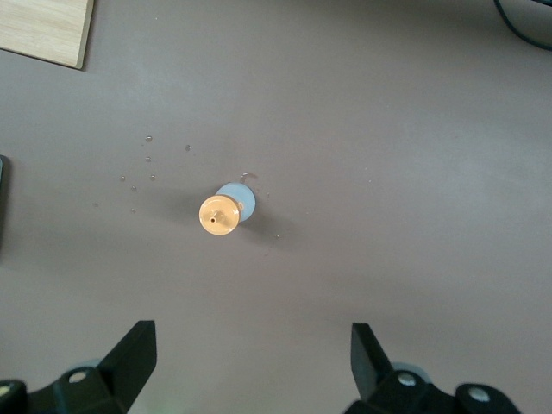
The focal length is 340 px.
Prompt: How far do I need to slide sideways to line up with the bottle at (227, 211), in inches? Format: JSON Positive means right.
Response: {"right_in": -2.1}

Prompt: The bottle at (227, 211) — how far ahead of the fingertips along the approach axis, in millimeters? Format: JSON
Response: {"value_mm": 276}

